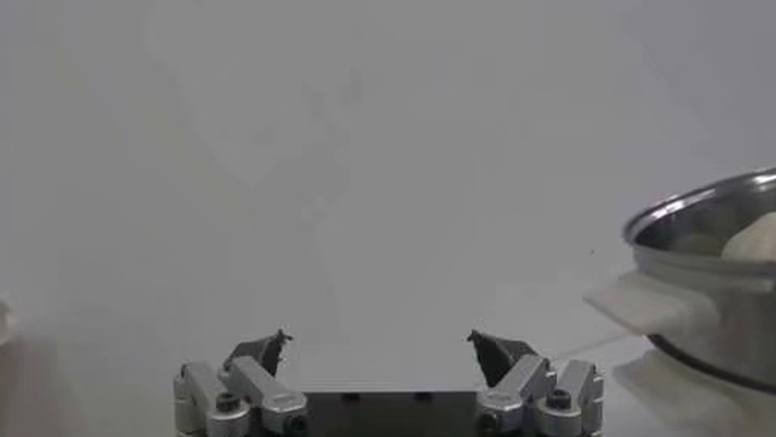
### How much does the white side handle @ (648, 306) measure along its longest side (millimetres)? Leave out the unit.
75

